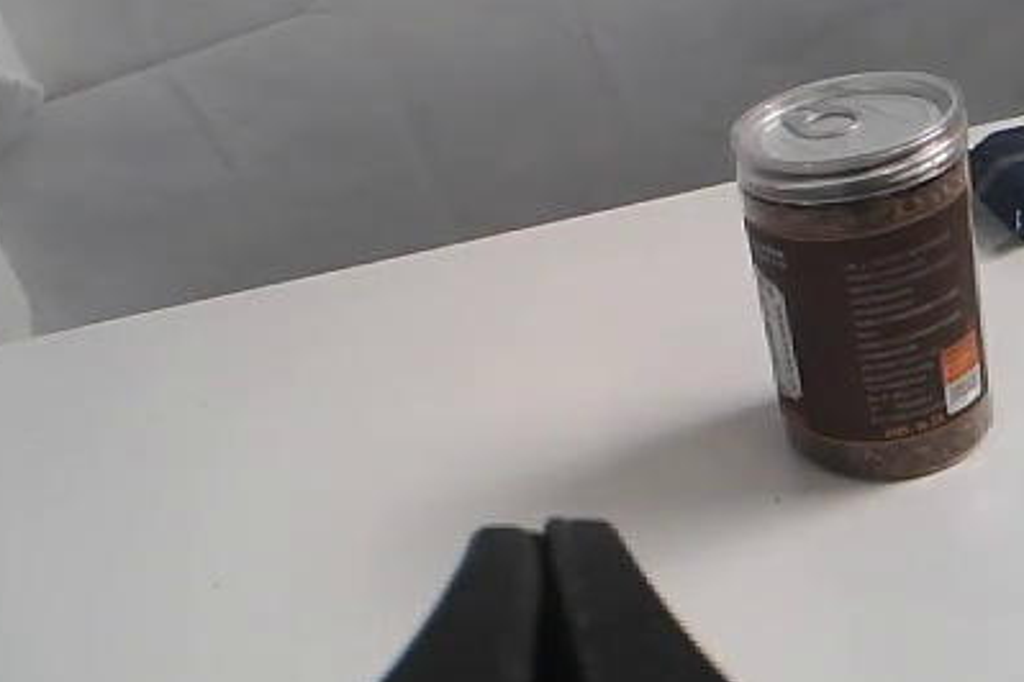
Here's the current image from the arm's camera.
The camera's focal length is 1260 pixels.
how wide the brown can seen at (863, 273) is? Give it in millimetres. 66 millimetres
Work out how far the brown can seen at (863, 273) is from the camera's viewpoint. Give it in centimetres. 37.8 centimetres
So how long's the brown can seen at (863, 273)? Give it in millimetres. 131 millimetres
